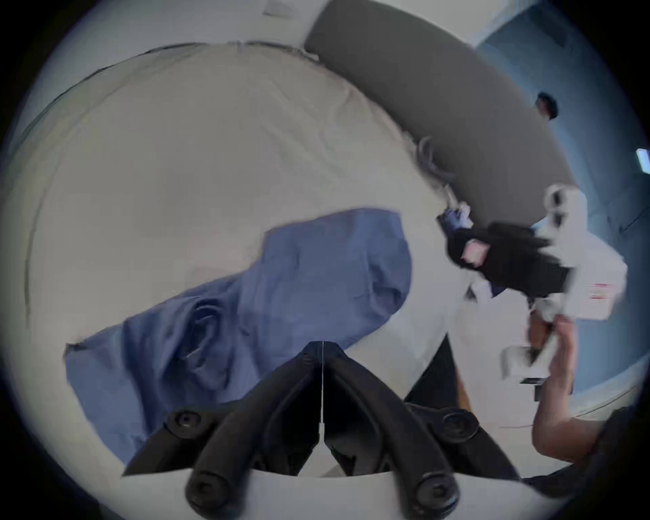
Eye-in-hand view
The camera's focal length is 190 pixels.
Estimate depth: the point at (185,158). Report lengths in centimeters. Just the number.
20.2
Estimate depth: the point at (191,230). Report lengths in centimeters. Just the number.
18.3
Estimate depth: the point at (177,243). Report lengths in centimeters. Just the number.
17.0
Estimate depth: the point at (195,280). Report lengths in centimeters. Just the number.
17.1
Estimate depth: the point at (364,272). Report lengths in centimeters. Just the number.
28.7
Estimate depth: the point at (431,196). Report lengths in centimeters. Just the number.
56.5
